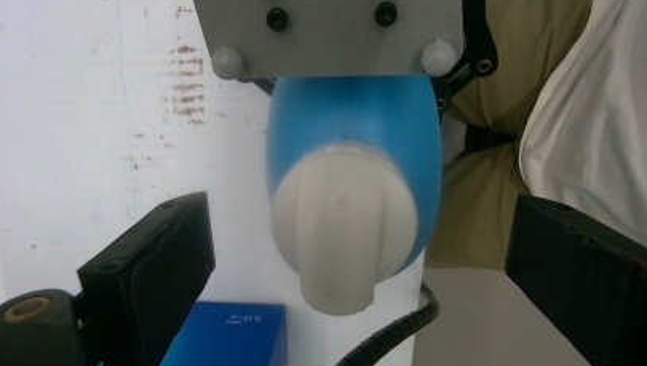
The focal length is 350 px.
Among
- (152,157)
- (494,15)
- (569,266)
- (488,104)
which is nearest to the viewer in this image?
(569,266)

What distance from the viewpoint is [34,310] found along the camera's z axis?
0.191 feet

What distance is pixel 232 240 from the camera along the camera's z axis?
35.7cm

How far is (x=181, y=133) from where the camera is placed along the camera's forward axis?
338 millimetres

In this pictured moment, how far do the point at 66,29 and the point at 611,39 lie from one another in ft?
1.767

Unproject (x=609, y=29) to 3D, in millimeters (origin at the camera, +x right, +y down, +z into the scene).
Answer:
(299, -160, 361)

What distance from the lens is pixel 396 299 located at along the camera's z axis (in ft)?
1.179

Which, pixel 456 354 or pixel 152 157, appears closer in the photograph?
pixel 152 157

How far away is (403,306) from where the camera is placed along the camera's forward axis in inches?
14.17

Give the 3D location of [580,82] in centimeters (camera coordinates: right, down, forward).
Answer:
(27.8, -10.9, 37.2)

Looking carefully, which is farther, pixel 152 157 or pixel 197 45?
pixel 152 157

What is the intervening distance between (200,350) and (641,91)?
47.9 cm

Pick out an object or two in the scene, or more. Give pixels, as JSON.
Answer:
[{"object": "bottle", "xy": [353, 120]}, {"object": "cap", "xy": [342, 226]}]

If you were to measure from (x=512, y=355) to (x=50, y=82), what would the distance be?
1345 millimetres

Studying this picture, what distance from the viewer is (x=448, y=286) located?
3.563 feet

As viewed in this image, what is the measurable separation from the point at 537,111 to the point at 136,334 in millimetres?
449

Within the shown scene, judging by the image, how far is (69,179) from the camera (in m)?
0.353

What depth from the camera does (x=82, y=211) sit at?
0.359 m
